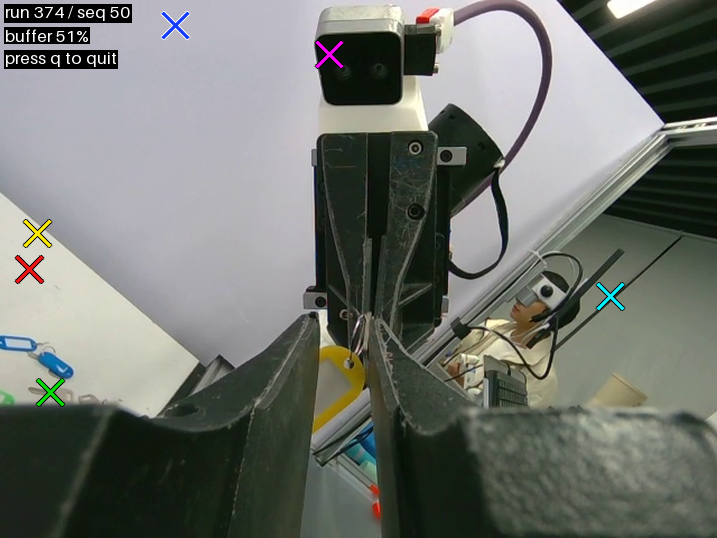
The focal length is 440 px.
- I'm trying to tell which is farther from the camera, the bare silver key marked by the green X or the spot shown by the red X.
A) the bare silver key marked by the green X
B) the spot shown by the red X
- B
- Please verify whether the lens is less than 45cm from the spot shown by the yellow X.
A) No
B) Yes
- A
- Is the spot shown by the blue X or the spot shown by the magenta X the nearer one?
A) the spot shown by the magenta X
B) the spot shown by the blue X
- A
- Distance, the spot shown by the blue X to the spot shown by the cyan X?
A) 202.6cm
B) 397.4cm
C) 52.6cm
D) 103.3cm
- B
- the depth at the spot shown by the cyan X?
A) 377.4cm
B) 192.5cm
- A
